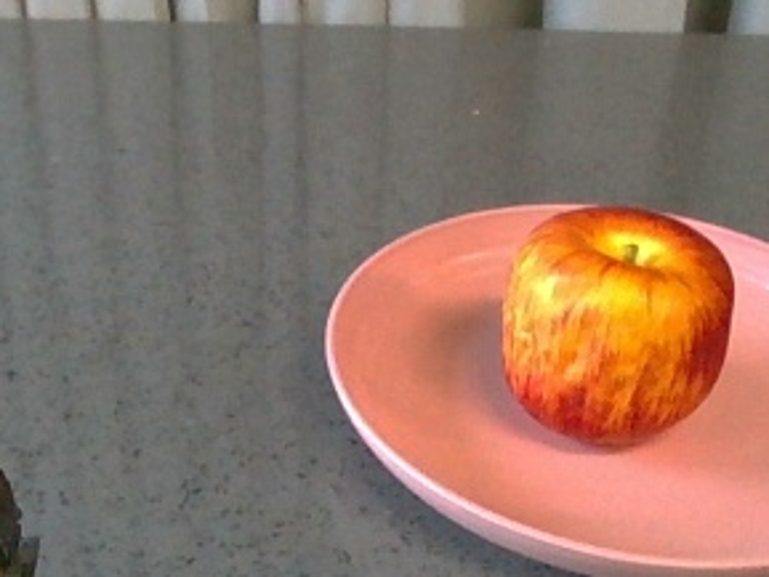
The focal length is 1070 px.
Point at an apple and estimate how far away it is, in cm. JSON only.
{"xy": [618, 320], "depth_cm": 29.8}
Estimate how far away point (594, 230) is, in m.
0.33
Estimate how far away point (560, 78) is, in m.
0.65
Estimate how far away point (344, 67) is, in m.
0.67
